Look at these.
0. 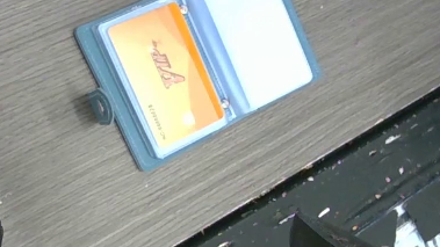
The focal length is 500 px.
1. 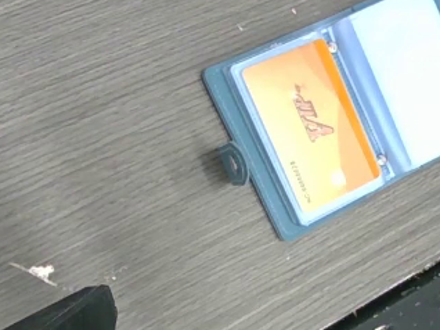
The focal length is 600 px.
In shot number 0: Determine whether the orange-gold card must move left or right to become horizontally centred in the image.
right
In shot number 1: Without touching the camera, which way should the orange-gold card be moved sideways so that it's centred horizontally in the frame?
left
